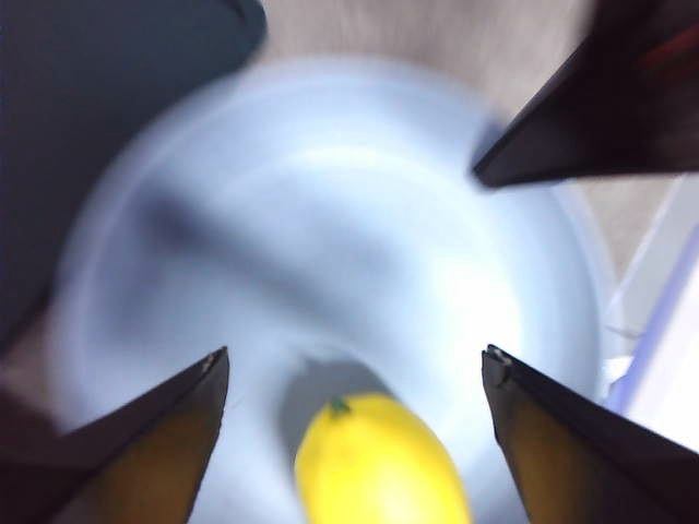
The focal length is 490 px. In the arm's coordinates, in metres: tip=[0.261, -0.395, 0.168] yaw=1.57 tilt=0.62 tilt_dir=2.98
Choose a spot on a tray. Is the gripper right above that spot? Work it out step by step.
Tray: pixel (110, 109)
Spot straight below the gripper: (328, 387)
Gap right in the image ≈ -0.130 m
Gap up in the image ≈ 0.160 m
Image right, in the arm's axes = (cos(yaw), sin(yaw)) = (cos(1.57), sin(1.57)) = (0.001, 1.000)
Image up, in the arm's axes = (-sin(yaw), cos(yaw)) = (-1.000, 0.001)
Move = gap right × image right + gap up × image up = -0.130 × (0.001, 1.000) + 0.160 × (-1.000, 0.001) = (-0.160, -0.130) m
Target = tip + move = (0.261, -0.395) + (-0.160, -0.130) = (0.101, -0.525) m
Length of the move = √((-0.160)² + (-0.130)²) = 0.206 m
Lined up (within 0.02 m)? 0.206 ≥ 0.02, so no
